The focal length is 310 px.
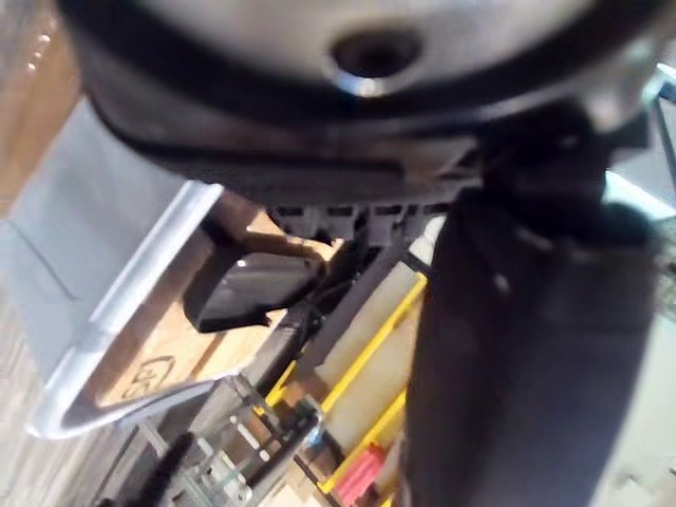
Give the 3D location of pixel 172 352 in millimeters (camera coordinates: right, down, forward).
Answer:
(-279, 125, 493)

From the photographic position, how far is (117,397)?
46.1 cm

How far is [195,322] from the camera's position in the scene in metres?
0.411

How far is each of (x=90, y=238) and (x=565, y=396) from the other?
0.495 m

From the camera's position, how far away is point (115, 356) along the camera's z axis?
0.436 metres

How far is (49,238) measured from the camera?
0.427 m

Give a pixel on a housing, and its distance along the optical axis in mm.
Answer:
[254, 292], 504 mm

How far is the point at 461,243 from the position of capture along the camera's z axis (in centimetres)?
5.2

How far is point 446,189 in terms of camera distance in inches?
2.21

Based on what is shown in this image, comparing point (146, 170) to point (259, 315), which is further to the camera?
point (259, 315)

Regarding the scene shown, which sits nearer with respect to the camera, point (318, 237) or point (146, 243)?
point (318, 237)

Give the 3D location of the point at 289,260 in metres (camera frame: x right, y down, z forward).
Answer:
(-0.104, -0.019, 0.529)

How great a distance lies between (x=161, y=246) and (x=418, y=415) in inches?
14.24

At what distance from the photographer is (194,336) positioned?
51.1 cm

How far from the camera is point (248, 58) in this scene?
4.1 centimetres

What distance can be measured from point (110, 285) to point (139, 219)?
0.266 feet

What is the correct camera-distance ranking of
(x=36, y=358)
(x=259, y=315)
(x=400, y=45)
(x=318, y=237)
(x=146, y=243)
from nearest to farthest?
(x=400, y=45)
(x=318, y=237)
(x=146, y=243)
(x=36, y=358)
(x=259, y=315)
